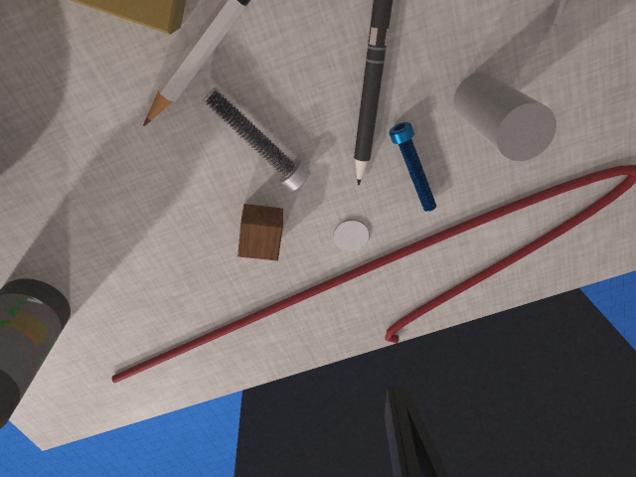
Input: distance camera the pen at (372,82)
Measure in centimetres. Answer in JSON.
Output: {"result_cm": 23.0}
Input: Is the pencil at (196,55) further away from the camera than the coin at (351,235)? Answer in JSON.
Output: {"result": false}
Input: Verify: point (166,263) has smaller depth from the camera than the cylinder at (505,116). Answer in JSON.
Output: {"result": false}
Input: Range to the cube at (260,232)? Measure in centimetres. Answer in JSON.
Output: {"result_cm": 25.3}
